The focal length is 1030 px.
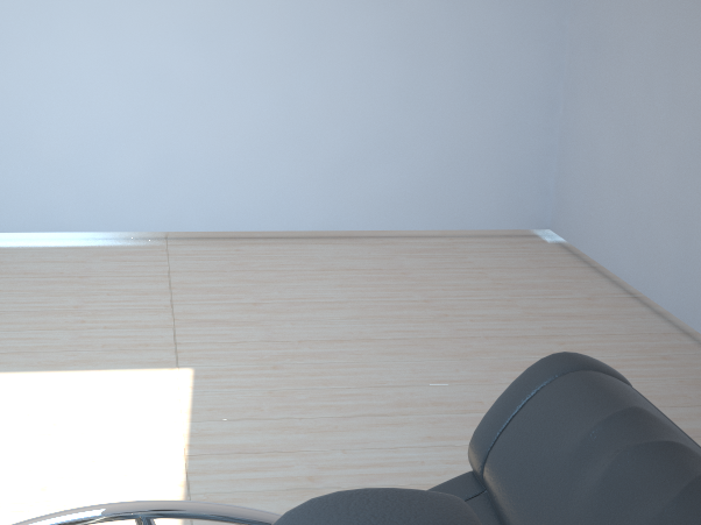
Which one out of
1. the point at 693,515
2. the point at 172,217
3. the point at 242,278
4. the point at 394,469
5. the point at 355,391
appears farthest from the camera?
the point at 172,217

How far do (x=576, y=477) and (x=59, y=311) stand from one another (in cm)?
347

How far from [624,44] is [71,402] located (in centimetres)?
331

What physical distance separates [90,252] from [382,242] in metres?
1.67

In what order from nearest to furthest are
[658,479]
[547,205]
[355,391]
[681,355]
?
[658,479], [355,391], [681,355], [547,205]

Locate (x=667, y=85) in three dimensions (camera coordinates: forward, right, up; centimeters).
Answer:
(492, 149, 83)

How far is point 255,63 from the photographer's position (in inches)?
224

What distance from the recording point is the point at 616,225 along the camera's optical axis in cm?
548

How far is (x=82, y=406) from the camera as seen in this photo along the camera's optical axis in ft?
12.3

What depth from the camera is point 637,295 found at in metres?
5.28

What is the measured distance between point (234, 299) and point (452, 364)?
1181mm

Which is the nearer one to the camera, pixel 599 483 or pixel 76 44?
pixel 599 483

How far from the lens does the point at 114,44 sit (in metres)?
5.52

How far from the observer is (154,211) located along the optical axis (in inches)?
230

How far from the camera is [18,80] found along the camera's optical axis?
18.0 feet

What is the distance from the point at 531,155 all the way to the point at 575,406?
15.1 ft

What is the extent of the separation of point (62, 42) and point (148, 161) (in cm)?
81

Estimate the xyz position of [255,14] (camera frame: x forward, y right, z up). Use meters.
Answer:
(5.62, -0.52, 1.37)

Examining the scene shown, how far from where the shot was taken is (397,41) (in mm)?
5821

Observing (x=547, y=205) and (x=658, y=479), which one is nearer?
(x=658, y=479)

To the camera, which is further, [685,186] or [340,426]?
[685,186]

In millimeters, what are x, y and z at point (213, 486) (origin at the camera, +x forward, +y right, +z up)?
(3256, -429, -697)

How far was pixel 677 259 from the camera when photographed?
4887 millimetres
